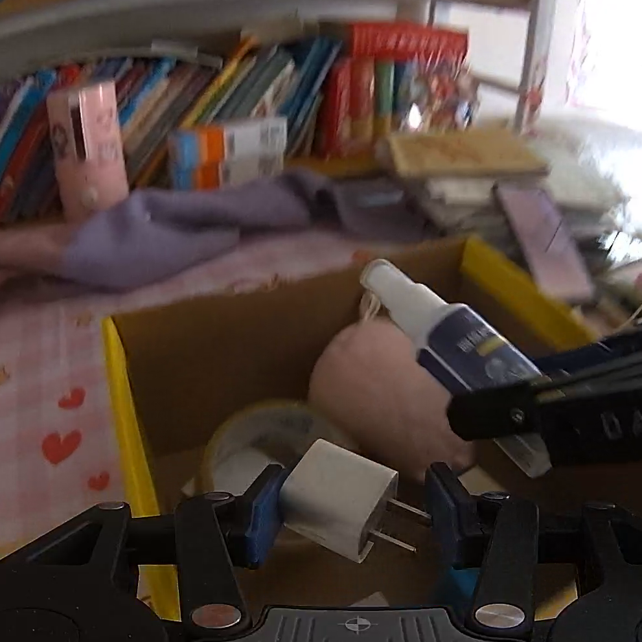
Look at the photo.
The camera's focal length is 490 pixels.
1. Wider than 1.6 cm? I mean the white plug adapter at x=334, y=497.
yes
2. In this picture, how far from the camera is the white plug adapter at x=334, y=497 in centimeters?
13.0
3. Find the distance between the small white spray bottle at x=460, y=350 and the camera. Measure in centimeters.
18.7
